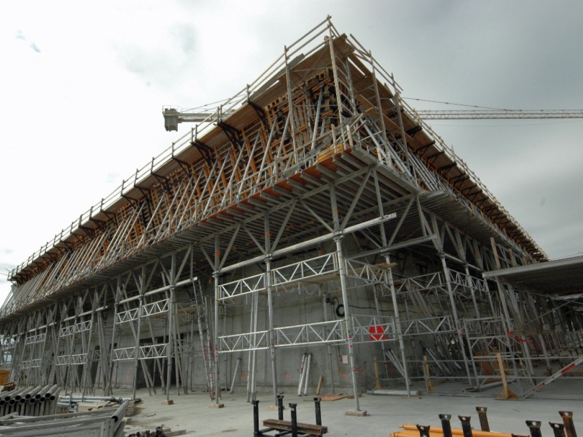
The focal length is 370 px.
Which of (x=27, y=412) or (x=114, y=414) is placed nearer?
(x=114, y=414)

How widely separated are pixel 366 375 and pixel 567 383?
6738 millimetres

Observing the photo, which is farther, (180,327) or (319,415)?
(180,327)

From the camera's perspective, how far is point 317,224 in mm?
15819

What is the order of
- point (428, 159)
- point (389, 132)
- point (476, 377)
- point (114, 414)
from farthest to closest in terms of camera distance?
point (428, 159), point (389, 132), point (476, 377), point (114, 414)

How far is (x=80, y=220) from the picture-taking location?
29327 mm

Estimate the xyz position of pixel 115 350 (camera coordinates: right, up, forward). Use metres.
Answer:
(-8.64, -6.46, 17.76)

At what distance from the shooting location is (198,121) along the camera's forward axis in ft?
155

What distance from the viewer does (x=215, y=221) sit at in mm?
14433

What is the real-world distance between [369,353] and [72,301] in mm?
22275

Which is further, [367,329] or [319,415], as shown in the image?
[367,329]

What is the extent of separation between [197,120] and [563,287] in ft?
139

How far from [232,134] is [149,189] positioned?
8.79 metres

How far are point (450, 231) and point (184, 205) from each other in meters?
13.9

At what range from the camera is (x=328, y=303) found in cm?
1479

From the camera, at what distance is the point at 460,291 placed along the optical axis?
60.9 ft

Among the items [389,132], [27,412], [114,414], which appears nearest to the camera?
[114,414]

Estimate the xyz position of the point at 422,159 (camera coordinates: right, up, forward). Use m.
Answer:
(7.38, 3.36, 20.76)

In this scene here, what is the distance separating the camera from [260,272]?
17914mm

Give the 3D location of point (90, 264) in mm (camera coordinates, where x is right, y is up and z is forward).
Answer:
(-13276, -3053, 23831)

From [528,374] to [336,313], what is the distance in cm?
641

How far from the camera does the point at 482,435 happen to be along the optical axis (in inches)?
198

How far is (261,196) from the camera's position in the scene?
489 inches
